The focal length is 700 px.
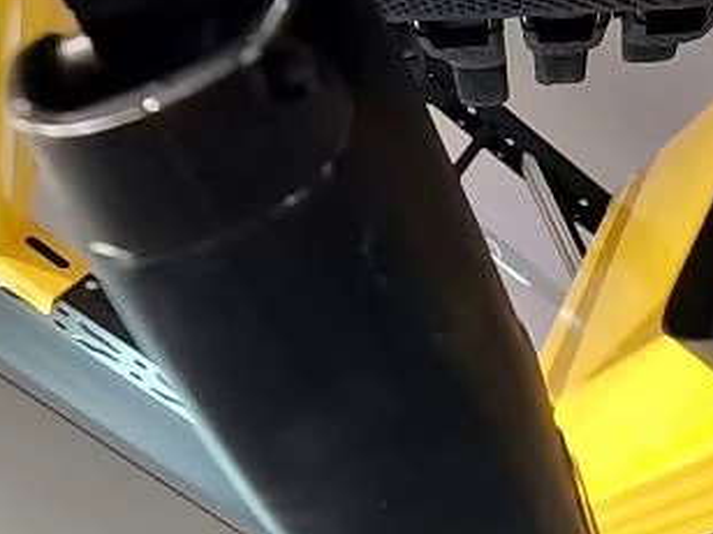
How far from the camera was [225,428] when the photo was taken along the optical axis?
6.7cm

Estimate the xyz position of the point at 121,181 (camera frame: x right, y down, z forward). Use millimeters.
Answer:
(-17, -7, 58)

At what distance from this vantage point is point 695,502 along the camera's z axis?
0.931 ft

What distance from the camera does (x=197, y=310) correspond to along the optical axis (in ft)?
0.20

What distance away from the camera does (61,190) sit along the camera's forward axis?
0.06 m

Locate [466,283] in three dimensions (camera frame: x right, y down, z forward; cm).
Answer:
(1.0, 0.1, 6.5)

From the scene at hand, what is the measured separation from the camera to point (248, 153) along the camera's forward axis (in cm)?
5.7

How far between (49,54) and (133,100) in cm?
1.1

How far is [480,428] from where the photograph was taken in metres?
0.07

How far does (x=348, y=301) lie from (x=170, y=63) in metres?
0.02

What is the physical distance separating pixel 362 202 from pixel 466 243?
12 millimetres

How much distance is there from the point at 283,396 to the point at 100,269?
0.02 meters

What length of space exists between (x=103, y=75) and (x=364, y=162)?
2.2cm

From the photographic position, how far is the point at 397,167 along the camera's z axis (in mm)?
61

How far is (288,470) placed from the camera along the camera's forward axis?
0.224 feet

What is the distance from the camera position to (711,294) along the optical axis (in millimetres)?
317

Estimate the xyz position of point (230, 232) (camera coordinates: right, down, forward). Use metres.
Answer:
(-0.010, -0.003, 0.059)
